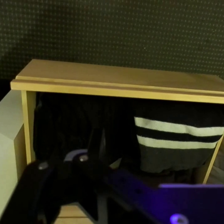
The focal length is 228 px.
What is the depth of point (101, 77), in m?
0.65
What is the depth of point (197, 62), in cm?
135.0
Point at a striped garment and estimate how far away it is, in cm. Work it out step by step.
Pixel: (179, 136)
Edge pixels: (137, 136), (219, 139)
Span in pixels = sqrt((219 - 137)^2 + (139 - 136)^2) = 82 px
Actual span ≈ 24.6 cm
Depth = focal length * actual span / span in pixels = 228 * 24.6 / 82 = 68.4 cm
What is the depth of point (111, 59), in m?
1.28
